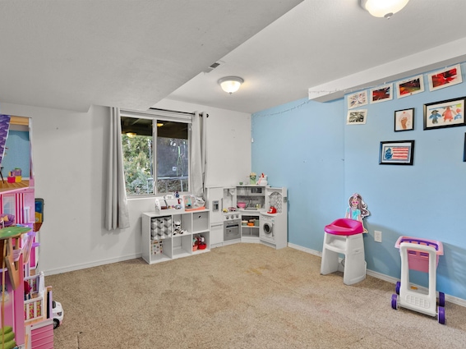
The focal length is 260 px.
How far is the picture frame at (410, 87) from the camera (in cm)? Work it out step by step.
Edge pixels: (396, 90), (423, 82)
Actual size ≈ 30.3 cm
Size in the image = √((423 − 396)² + (90 − 82)²) = 28 px
Depth = focal length × actual size ÷ size in the image = 260 × 30.3 ÷ 28 = 281.4 cm
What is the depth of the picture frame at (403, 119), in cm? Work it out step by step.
Edge pixels: (404, 109), (404, 131)
Actual size ≈ 24.5 cm
Size in the image = 131 − 109 = 22 px
Depth = focal length × actual size ÷ size in the image = 260 × 24.5 ÷ 22 = 289.5 cm
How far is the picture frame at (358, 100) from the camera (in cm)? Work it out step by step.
Edge pixels: (347, 102), (367, 96)
Actual size ≈ 27.0 cm
Size in the image = √((367 − 347)² + (102 − 96)²) = 21 px
Depth = focal length × actual size ÷ size in the image = 260 × 27.0 ÷ 21 = 334.3 cm
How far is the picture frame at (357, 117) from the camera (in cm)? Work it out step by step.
Edge pixels: (346, 117), (366, 117)
Actual size ≈ 25.7 cm
Size in the image = 366 − 346 = 20 px
Depth = focal length × actual size ÷ size in the image = 260 × 25.7 ÷ 20 = 334.1 cm
